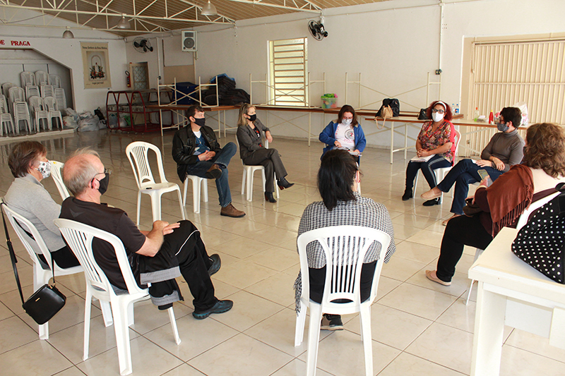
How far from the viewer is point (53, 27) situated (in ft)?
40.4

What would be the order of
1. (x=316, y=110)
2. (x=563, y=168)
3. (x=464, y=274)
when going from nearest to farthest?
(x=563, y=168), (x=464, y=274), (x=316, y=110)

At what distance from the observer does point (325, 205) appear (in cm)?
204

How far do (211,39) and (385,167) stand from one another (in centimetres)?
667

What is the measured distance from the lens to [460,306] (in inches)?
106

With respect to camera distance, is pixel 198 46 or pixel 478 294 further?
pixel 198 46

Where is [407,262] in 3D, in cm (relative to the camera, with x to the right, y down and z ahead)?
(93, 56, 335)

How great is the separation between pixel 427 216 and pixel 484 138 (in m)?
4.11

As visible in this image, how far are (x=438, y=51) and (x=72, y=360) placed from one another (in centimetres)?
725

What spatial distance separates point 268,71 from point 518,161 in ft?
23.6

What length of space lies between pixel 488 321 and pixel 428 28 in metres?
7.32

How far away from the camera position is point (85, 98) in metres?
13.4

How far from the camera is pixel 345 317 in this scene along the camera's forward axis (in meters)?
2.61

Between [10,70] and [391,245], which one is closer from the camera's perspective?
[391,245]

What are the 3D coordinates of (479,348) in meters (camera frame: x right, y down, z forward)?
(0.58, 0.47, 1.32)

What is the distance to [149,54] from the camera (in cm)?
1338

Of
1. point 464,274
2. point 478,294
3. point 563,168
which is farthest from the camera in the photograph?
point 464,274

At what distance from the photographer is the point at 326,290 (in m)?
1.98

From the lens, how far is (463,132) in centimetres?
740

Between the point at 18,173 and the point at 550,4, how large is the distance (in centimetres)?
705

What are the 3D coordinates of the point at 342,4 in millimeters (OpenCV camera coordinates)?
(1147, -3528, 8617)

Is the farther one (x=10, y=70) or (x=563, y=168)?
(x=10, y=70)

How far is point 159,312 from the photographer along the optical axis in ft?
9.05
